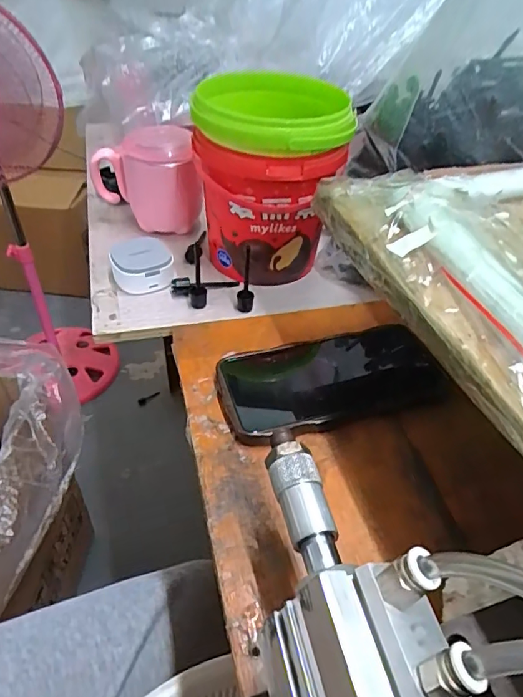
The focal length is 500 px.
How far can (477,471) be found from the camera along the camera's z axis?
0.33 meters

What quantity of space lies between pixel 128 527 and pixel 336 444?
0.86 meters

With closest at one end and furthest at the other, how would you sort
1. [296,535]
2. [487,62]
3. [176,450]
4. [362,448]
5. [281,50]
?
[296,535] → [362,448] → [487,62] → [281,50] → [176,450]

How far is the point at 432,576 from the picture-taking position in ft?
0.57

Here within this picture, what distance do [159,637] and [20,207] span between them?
132.9cm

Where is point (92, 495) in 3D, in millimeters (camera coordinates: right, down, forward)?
(-372, 323, 1105)

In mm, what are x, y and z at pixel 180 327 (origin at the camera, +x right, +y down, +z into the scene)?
(-69, -18, 428)

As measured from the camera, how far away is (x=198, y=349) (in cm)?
40.9

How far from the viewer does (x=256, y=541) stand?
292mm

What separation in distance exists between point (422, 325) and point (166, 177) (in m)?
0.33

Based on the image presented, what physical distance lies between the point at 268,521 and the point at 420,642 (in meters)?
0.14

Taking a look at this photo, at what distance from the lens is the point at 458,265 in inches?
9.82

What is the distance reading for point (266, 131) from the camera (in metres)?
0.37

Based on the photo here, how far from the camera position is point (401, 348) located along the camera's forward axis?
0.55 meters

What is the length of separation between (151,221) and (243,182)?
181 mm

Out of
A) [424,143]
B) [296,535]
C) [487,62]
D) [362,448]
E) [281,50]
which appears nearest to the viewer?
[296,535]

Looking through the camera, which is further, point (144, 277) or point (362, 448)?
point (144, 277)

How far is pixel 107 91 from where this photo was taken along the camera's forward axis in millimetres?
550

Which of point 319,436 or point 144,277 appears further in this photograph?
point 144,277

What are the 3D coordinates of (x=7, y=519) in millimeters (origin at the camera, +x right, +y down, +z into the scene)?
(-286, 192, 565)

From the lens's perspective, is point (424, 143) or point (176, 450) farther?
point (176, 450)

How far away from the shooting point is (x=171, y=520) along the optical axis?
1.08m
